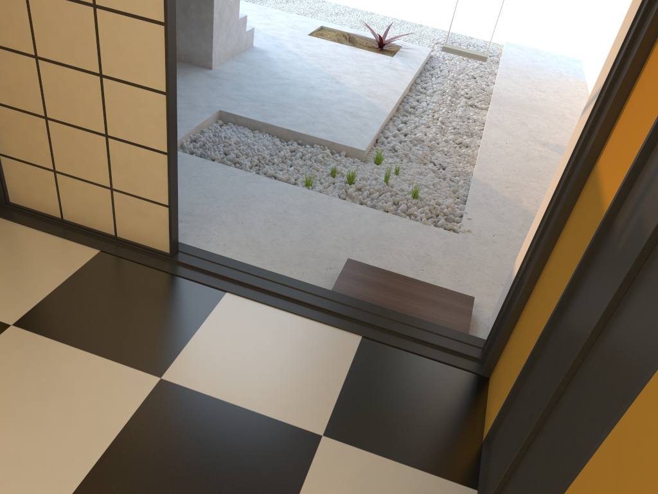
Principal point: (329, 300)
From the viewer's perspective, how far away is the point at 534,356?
188 centimetres

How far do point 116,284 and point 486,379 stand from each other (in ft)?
5.57

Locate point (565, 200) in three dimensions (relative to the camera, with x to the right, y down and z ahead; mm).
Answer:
(807, -342, 1938)

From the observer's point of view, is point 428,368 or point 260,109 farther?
point 260,109

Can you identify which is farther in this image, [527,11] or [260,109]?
[527,11]

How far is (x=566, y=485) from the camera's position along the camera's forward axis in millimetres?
1209

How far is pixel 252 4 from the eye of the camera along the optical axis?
23.4 feet

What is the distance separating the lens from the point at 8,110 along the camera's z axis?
255cm

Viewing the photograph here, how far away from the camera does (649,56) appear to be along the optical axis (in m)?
1.61

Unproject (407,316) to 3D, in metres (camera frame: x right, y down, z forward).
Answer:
(0.37, 0.07, 2.71)

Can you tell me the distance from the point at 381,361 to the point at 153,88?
57.4 inches

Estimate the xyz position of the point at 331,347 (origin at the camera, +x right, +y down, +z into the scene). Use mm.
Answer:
(13, 204, 2471)

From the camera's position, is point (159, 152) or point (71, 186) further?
point (71, 186)

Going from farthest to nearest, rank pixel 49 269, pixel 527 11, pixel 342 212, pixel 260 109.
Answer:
pixel 527 11, pixel 260 109, pixel 342 212, pixel 49 269

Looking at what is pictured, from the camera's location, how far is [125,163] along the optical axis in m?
2.52

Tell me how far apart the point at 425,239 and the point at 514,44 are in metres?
5.80

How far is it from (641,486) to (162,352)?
182 centimetres

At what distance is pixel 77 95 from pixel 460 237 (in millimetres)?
2318

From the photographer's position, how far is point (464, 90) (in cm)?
604

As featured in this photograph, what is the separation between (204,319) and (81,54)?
46.3 inches

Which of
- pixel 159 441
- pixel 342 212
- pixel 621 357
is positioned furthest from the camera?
pixel 342 212

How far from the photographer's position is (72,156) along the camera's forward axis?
2.59 m

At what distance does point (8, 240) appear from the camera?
8.79 ft
